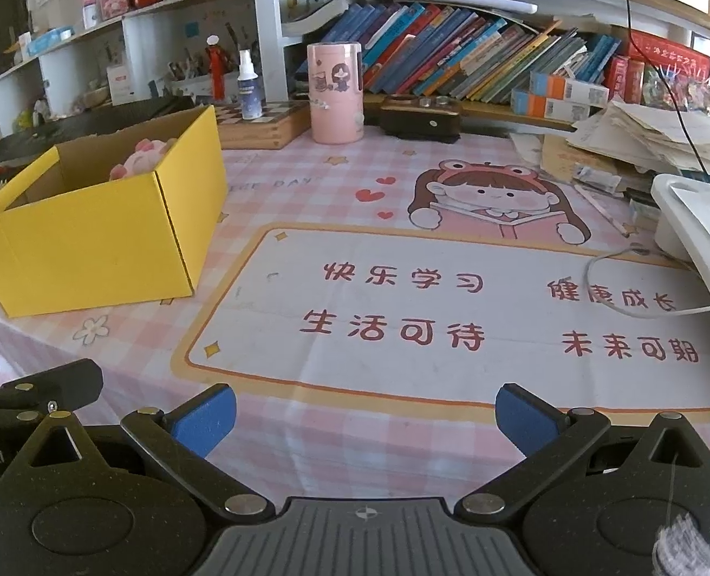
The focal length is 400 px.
the wooden chess box at (265, 124) depth from viewpoint: 58.1 cm
the pink cylinder cup at (336, 91) depth from viewpoint: 55.2 cm
the white printed mat at (460, 310) depth from viewpoint: 30.4 cm
the spot at (353, 4) depth from viewpoint: 62.9 cm
